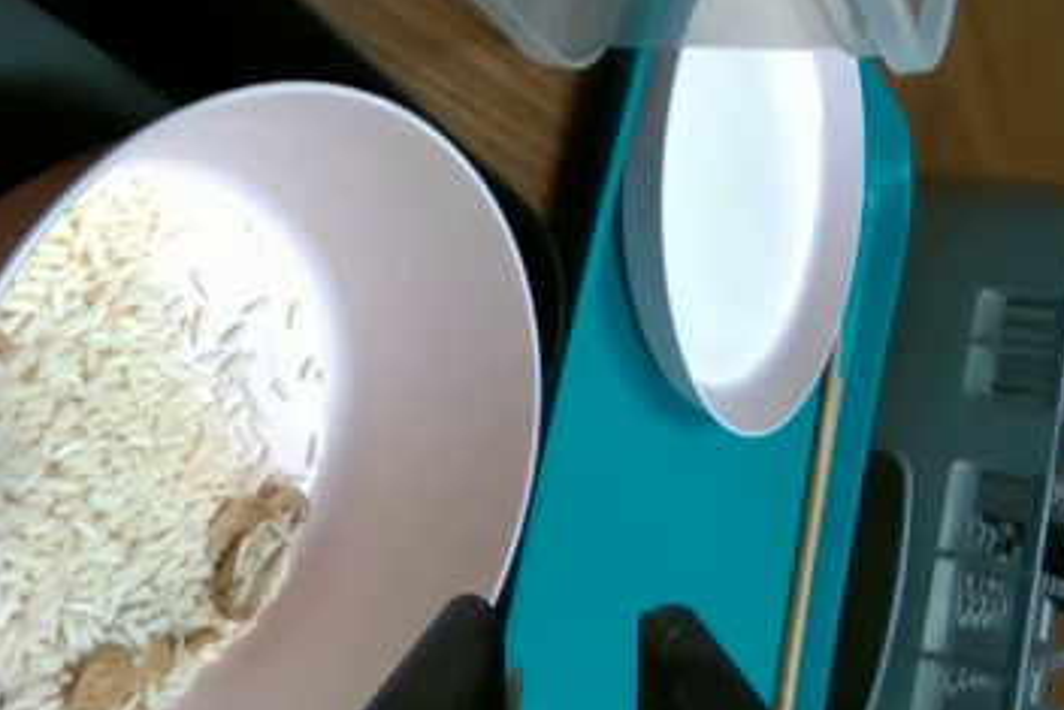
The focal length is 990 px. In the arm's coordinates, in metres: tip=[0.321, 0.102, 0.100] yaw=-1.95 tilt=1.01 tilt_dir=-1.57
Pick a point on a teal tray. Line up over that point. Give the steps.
Teal tray: at (669, 500)
Where the gripper would land: (20, 453)
Offset right in the picture ≈ 0.237 m
Offset up in the picture ≈ -0.078 m
Picture right, in the arm's axes = (cos(yaw), sin(yaw)) = (cos(-1.95), sin(-1.95)) = (-0.370, -0.929)
Picture up, in the arm's axes = (-sin(yaw), cos(yaw)) = (0.929, -0.370)
Move = offset right * picture right + offset up * picture up = 0.237 * (-0.370, -0.929) + (-0.078) * (0.929, -0.370) = (-0.160, -0.191) m
Goal = tip + move = (0.321, 0.102) + (-0.160, -0.191) = (0.161, -0.089) m
Length of the move = sqrt((-0.160)^2 + (-0.191)^2) = 0.249 m
Already lined up (within 0.02 m)? 0.249 >= 0.02, so no
